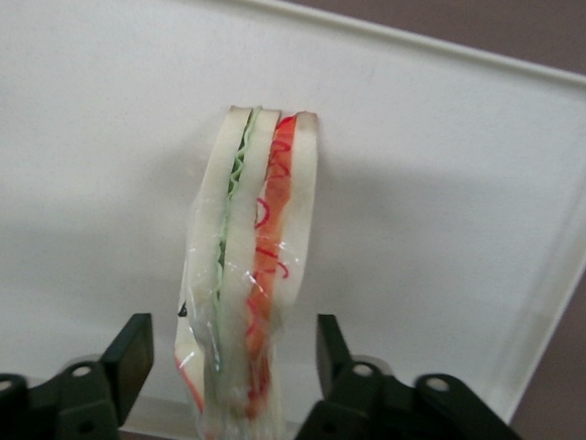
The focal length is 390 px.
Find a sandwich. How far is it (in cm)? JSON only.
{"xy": [254, 258], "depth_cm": 14.0}
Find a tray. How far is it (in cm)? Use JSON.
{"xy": [62, 156], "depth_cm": 21.2}
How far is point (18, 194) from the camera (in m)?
0.217
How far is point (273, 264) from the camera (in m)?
0.140
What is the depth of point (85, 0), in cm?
19.0
